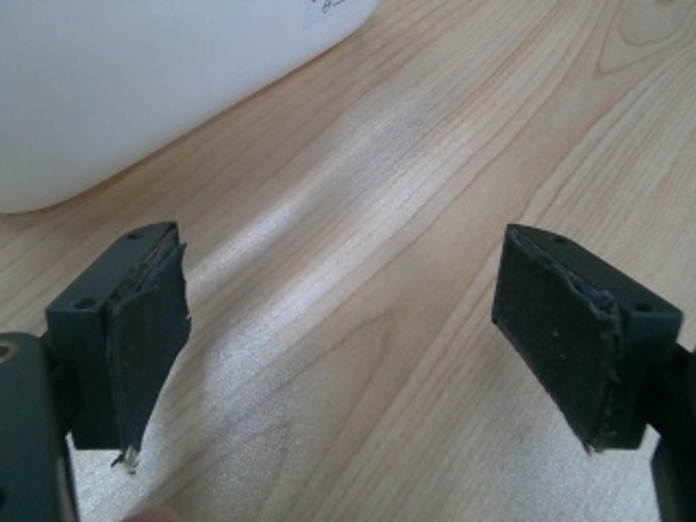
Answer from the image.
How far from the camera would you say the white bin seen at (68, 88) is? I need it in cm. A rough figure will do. approx. 10 centimetres
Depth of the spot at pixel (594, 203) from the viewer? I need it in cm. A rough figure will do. approx. 16 centimetres
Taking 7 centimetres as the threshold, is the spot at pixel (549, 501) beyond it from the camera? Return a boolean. true
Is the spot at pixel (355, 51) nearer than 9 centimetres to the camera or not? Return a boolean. false
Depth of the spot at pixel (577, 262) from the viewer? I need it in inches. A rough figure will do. approx. 4 inches
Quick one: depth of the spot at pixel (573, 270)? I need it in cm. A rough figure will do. approx. 9 centimetres
